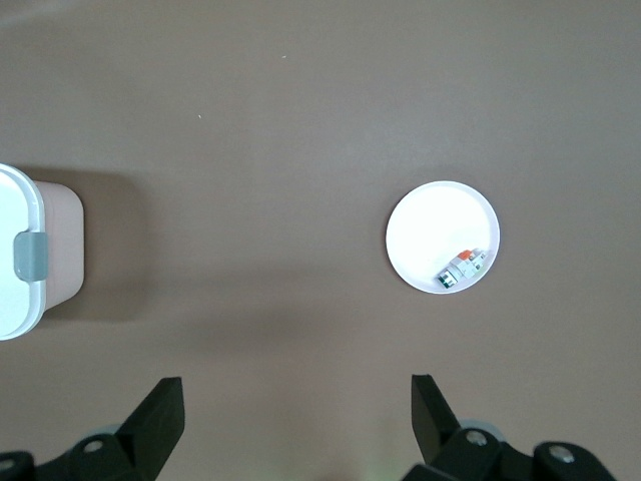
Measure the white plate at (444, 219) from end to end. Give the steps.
Real size ≈ 18.3 cm
Edge pixels: (442, 181), (442, 293)
Size in the image = 293 - 181 = 112 px
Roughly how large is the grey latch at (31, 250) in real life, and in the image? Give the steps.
Real size ≈ 6.3 cm
Edge pixels: (31, 232), (31, 281)
Size in the image = 281 - 232 = 49 px
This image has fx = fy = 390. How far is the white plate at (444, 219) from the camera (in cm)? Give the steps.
Distance from the camera = focal length * real size / size in the image = 390 * 18.3 / 112 = 63.7 cm
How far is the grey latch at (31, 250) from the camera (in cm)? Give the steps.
Distance from the camera = focal length * real size / size in the image = 390 * 6.3 / 49 = 50.1 cm
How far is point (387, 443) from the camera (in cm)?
69.0
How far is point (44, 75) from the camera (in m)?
0.630
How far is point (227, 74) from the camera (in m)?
0.626
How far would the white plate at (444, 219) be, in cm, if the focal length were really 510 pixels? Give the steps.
Distance from the camera = focal length * real size / size in the image = 510 * 18.3 / 112 = 83.3 cm
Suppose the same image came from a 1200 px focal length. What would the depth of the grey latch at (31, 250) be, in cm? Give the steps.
Distance from the camera = focal length * real size / size in the image = 1200 * 6.3 / 49 = 154.3 cm
